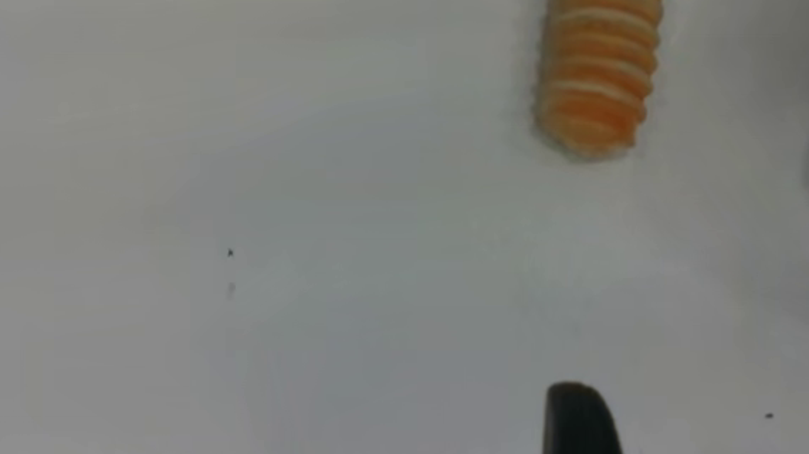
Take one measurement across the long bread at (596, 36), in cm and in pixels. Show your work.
True size ≈ 6.4 cm
Opposite edges: (543, 30), (657, 44)
Size in the image = √((657 - 543)² + (44 - 30)²) = 115 px
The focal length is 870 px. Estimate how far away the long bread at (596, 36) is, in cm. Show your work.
Depth = focal length · true size / size in the image = 870 · 6.4 / 115 = 48.4 cm
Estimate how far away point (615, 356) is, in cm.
46.0
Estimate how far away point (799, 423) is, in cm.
44.8
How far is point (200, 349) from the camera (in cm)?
46.2
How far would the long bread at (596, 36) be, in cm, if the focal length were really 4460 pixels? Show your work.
Depth = focal length · true size / size in the image = 4460 · 6.4 / 115 = 248.2 cm
